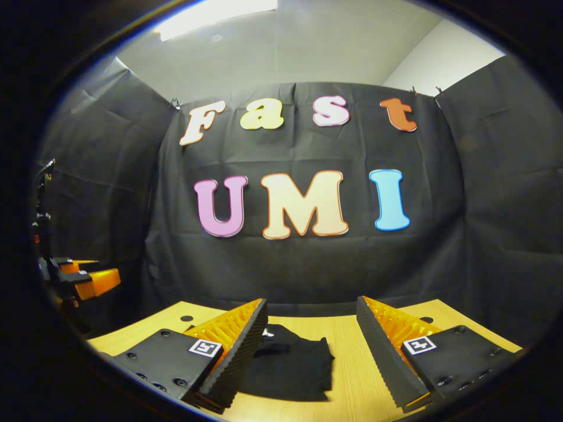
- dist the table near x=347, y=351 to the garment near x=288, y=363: 159 millimetres.
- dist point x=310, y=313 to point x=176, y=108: 1673 millimetres.
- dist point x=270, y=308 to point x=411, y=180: 940 millimetres.
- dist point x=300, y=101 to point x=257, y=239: 865 millimetres.
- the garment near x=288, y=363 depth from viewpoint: 310 millimetres.
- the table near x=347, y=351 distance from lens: 344 millimetres.
